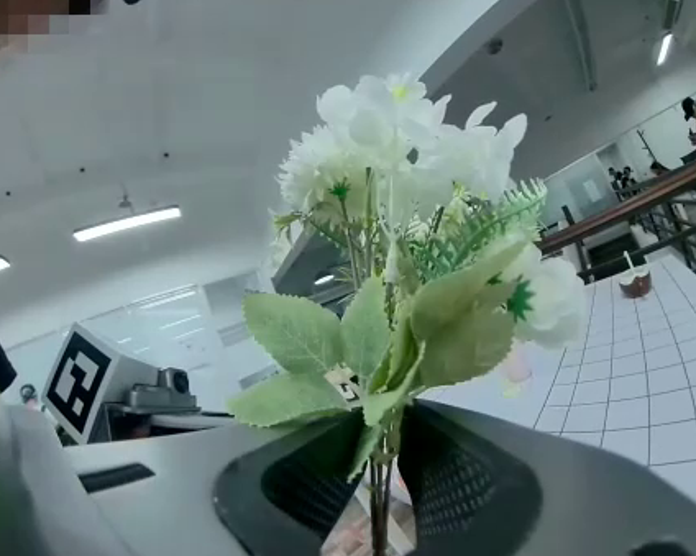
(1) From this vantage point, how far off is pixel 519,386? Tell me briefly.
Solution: About 0.44 m from the camera.
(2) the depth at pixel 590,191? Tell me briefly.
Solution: 3.63 m, roughly.
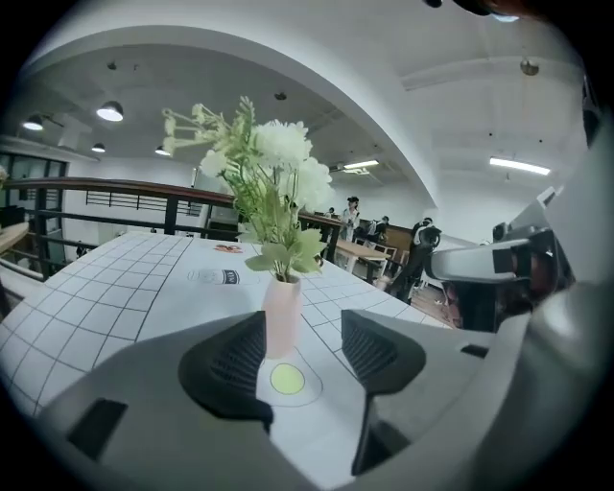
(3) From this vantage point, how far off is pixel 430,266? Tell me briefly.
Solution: About 0.10 m from the camera.
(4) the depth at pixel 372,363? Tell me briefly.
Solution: 0.06 m, roughly.
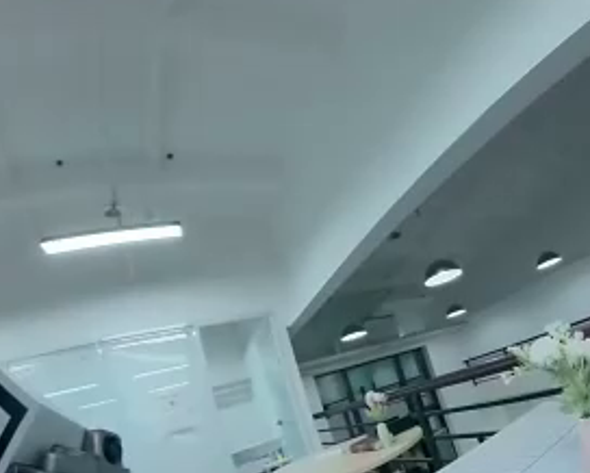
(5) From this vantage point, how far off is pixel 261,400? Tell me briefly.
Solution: About 4.35 m from the camera.
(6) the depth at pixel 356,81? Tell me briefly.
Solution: 2.61 m, roughly.
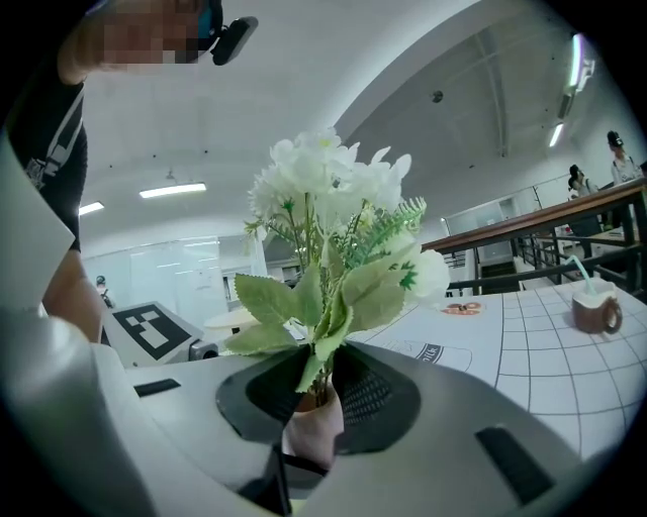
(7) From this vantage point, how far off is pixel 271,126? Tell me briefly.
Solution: About 2.02 m from the camera.
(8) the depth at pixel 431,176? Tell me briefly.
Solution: 3.55 m, roughly.
